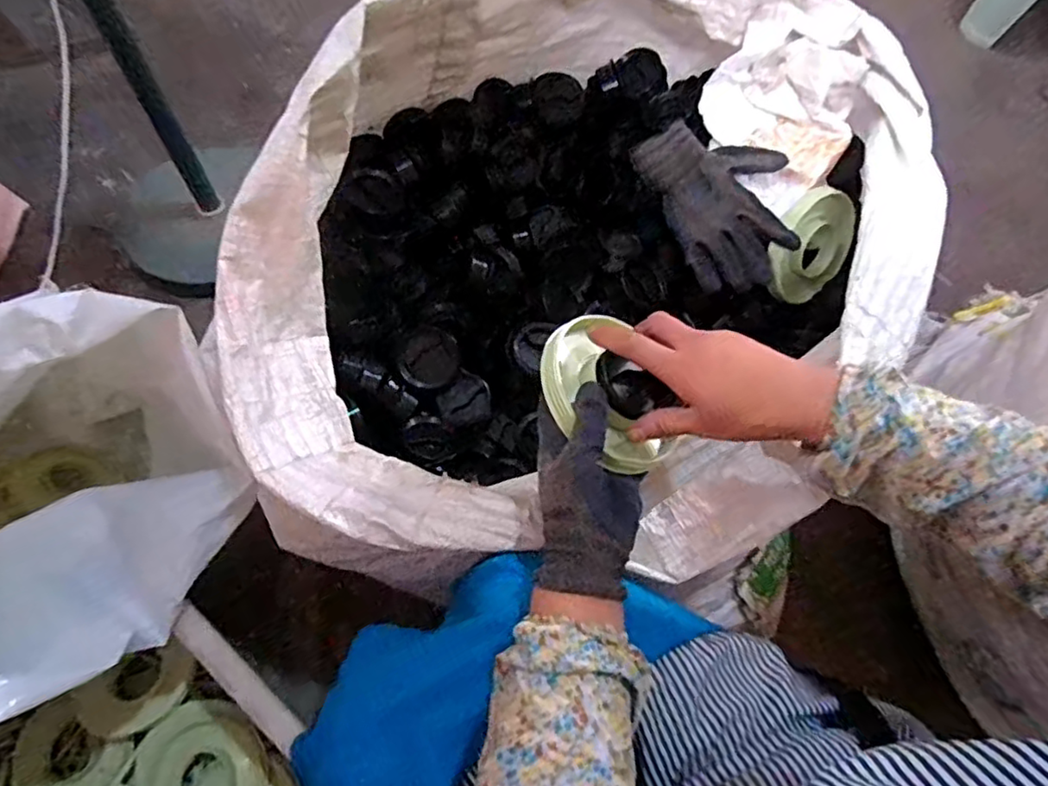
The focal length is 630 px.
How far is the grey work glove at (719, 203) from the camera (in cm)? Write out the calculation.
Edges: (677, 119), (768, 283)
Physical size: about 20.7 cm
Size in the image = sqrt((768 - 677)^2 + (283 - 119)^2) = 188 px
Distance from the camera = focal length * physical size / size in the image = 630 * 20.7 / 188 = 69.4 cm
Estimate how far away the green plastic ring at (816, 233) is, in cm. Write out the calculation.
Edges: (835, 188), (785, 302)
Physical size: about 14.0 cm
Size in the image = sqrt((835 - 785)^2 + (302 - 188)^2) = 124 px
Distance from the camera = focal length * physical size / size in the image = 630 * 14.0 / 124 = 71.1 cm
